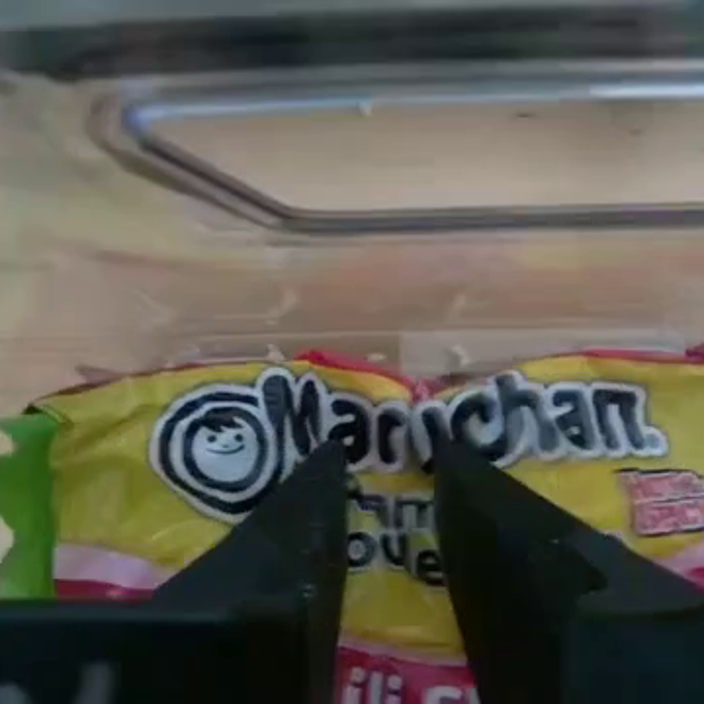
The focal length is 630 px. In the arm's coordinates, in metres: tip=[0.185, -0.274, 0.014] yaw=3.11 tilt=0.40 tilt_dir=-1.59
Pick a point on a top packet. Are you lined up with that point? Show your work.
Top packet: pixel (556, 440)
Going straight down, the gripper lands at: (396, 463)
Offset right in the image ≈ 0.027 m
Offset up in the image ≈ 0.004 m
Image right, in the arm's axes = (cos(yaw), sin(yaw)) = (cos(3.11), sin(3.11)) = (-1.000, 0.032)
Image up, in the arm's axes = (-sin(yaw), cos(yaw)) = (-0.032, -1.000)
Move = offset right * image right + offset up * image up = 0.027 * (-1.000, 0.032) + 0.004 * (-0.032, -1.000) = (-0.027, -0.003) m
Goal = tip + move = (0.185, -0.274) + (-0.027, -0.003) = (0.158, -0.277) m
Distance to move = sqrt((-0.027)^2 + (-0.003)^2) = 0.027 m
Lined up (within 0.02 m)? 0.027 >= 0.02, so no
